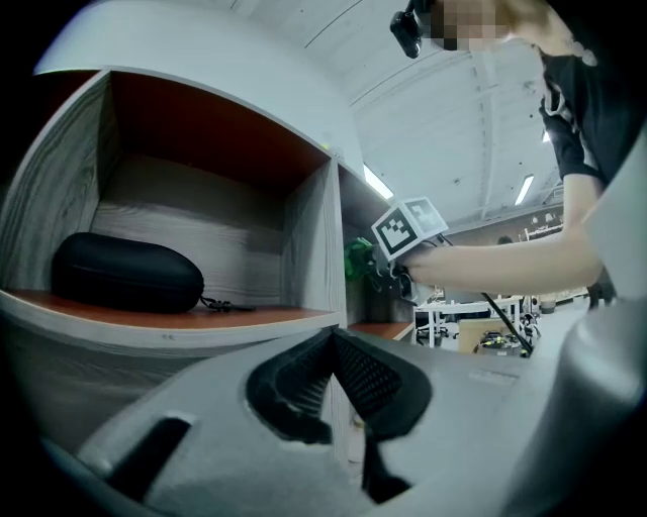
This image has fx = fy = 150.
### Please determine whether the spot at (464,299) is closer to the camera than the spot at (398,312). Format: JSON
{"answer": false}

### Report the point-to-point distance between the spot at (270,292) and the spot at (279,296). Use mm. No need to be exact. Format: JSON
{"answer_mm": 17}

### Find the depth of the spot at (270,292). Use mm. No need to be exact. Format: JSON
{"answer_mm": 234}

